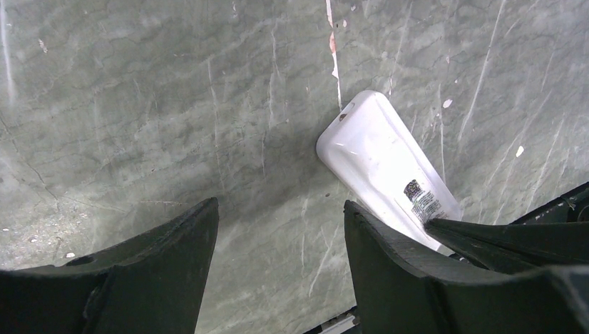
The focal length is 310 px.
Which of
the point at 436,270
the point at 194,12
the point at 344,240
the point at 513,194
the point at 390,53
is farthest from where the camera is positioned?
the point at 513,194

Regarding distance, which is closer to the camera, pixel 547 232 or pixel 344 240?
pixel 547 232

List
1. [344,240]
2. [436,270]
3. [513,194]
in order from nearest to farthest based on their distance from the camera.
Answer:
[436,270] → [344,240] → [513,194]

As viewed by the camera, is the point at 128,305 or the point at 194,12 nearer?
the point at 128,305

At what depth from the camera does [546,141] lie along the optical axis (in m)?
0.274

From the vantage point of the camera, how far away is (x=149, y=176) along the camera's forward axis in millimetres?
143

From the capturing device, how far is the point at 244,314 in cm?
19.0

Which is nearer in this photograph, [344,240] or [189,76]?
[189,76]

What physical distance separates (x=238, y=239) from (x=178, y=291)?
7.5cm

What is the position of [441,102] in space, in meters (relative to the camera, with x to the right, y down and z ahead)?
(0.099, -0.043, 0.207)

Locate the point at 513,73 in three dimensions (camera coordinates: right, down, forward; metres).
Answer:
(0.164, -0.070, 0.229)

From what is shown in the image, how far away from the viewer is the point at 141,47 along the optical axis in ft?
0.418

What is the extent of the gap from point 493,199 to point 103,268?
0.963ft

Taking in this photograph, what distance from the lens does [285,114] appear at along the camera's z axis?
16.3 centimetres

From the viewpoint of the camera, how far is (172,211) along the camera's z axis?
15.2 centimetres

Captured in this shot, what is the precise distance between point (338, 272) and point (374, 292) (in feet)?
0.405

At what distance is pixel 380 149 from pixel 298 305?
11.8cm

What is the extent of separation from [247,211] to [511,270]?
13.4 cm

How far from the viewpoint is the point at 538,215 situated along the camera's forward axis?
0.308 meters

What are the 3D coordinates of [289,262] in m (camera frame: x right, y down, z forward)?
(-0.003, 0.060, 0.193)

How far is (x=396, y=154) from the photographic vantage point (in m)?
0.175

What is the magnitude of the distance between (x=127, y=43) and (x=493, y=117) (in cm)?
24.6

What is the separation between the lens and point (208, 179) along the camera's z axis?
0.510 feet
